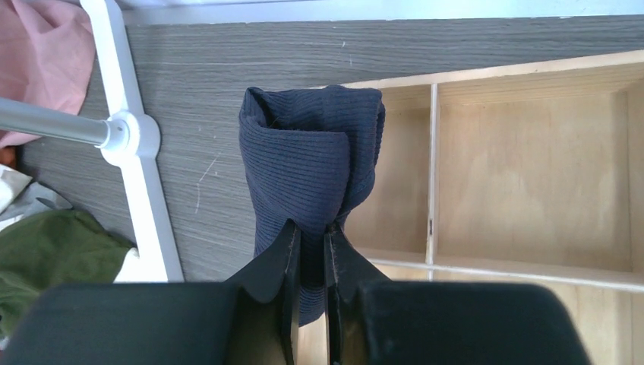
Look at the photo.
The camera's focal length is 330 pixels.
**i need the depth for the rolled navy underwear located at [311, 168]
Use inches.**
About 4.7 in from the camera.

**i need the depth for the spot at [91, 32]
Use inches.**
About 15.2 in from the camera.

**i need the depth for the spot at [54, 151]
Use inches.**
About 16.1 in from the camera.

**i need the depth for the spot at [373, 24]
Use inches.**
About 10.3 in from the camera.

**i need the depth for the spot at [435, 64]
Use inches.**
About 9.5 in from the camera.

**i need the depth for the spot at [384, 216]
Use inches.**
About 9.6 in from the camera.

